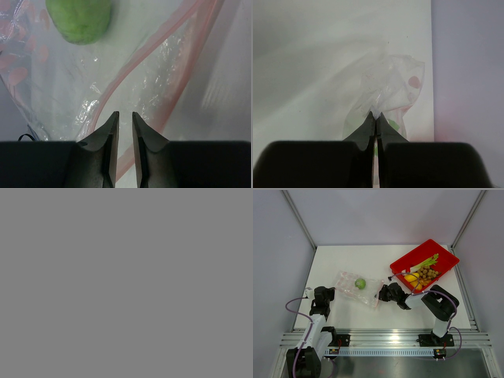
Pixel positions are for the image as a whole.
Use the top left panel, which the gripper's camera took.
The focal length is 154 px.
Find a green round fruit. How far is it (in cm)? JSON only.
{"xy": [80, 19], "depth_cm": 16.5}
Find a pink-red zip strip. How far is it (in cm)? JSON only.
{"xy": [156, 43], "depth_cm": 15.2}
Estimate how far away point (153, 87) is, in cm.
15.9
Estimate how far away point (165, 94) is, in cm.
14.9
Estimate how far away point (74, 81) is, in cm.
27.9
